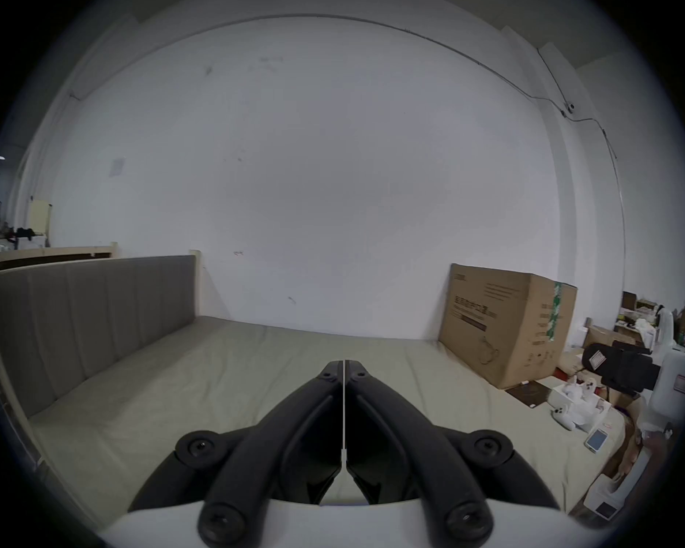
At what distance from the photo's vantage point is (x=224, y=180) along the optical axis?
1019 mm

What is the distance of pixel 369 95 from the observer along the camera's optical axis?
1042mm

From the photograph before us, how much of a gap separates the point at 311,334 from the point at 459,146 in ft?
5.107

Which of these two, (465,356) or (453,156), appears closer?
(465,356)

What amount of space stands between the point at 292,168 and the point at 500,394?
4.870ft

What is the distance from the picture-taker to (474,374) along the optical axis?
756 millimetres

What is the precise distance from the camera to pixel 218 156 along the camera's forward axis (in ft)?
3.273

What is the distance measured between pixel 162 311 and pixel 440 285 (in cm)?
150.3

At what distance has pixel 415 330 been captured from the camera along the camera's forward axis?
3.942ft

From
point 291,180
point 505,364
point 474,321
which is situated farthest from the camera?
point 291,180

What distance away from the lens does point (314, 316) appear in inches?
44.78

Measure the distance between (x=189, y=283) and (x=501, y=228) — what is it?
2026mm

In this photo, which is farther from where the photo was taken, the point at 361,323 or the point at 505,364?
the point at 361,323

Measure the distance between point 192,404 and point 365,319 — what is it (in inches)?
37.26

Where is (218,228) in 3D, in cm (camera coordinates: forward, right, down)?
(104.4, -71.5, -26.6)

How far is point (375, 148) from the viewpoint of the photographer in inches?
42.66

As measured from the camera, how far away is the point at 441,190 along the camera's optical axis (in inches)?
44.86

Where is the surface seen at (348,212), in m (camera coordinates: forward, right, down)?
(1.106, 0.032, -0.338)

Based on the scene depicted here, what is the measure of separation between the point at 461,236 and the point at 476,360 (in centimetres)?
75.9

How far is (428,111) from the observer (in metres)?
1.080

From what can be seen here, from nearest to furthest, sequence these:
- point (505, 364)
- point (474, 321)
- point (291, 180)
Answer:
point (505, 364), point (474, 321), point (291, 180)

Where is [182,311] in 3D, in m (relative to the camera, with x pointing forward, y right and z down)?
(0.862, -0.832, 0.193)
